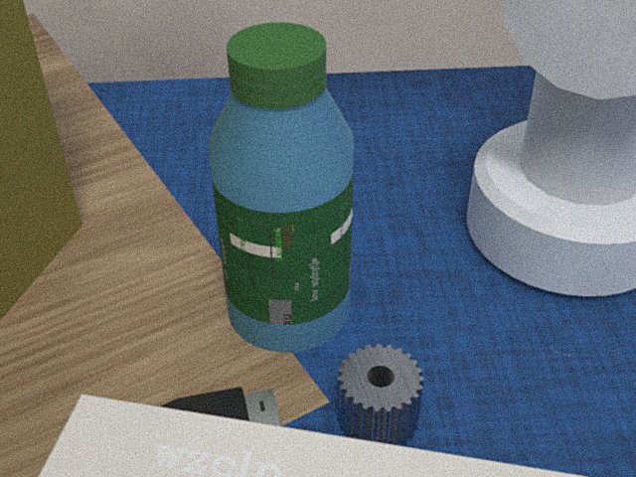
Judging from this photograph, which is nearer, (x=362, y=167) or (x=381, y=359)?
(x=381, y=359)

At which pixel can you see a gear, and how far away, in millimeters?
[376, 404], 249 millimeters

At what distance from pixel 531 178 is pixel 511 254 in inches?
1.22

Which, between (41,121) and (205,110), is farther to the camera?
(205,110)

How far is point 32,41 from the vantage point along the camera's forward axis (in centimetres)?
29.2

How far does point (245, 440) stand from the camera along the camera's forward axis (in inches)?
7.77

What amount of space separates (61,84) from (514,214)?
0.882 feet

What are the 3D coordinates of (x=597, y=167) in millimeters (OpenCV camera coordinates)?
(102, -26, 292)

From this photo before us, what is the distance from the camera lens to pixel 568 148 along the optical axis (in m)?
0.29

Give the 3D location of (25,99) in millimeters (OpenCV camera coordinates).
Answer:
(-108, -51, 295)

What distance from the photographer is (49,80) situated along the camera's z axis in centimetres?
44.6

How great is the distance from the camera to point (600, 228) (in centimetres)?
29.2

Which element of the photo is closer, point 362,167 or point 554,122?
point 554,122

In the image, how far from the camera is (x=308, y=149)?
24.2 centimetres

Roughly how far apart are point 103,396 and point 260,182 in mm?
99

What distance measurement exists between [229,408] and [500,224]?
0.13 metres

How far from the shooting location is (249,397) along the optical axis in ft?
0.88

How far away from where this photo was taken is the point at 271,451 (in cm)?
19.5
